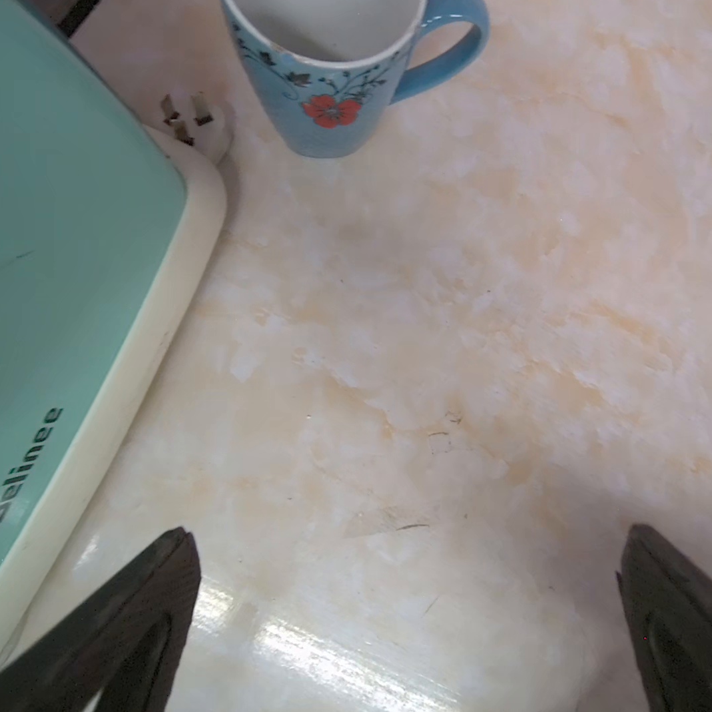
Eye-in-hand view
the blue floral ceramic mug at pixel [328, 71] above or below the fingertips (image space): Above.
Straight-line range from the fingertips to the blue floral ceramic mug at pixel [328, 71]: 15.3 centimetres.
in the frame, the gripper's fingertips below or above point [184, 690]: Above.
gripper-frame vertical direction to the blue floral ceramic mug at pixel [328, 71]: Up.
